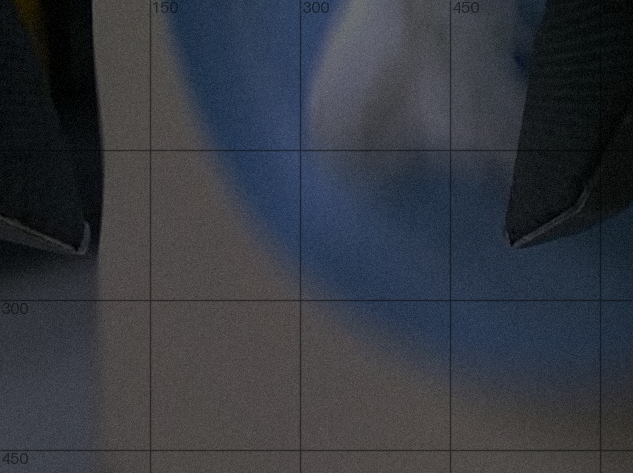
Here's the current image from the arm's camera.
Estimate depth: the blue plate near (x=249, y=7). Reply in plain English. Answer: About 0.186 m.
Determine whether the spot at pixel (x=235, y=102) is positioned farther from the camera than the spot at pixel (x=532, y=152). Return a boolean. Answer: True
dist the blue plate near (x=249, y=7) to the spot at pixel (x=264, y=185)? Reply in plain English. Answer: Close to 0.053 m.
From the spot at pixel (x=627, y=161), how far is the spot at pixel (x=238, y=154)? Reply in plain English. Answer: It comes to 0.155 m.
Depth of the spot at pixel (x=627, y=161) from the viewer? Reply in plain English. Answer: Somewhere near 0.065 m.
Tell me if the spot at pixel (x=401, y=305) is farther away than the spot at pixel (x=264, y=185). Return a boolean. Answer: False
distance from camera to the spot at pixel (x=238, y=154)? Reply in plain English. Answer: I'd estimate 0.208 m.
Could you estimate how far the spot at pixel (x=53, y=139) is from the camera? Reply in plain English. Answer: Somewhere near 0.097 m.
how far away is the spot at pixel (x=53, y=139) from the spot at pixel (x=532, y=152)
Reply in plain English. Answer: My estimate is 0.070 m.
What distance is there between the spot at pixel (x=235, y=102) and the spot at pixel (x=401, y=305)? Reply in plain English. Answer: Estimated: 0.084 m.
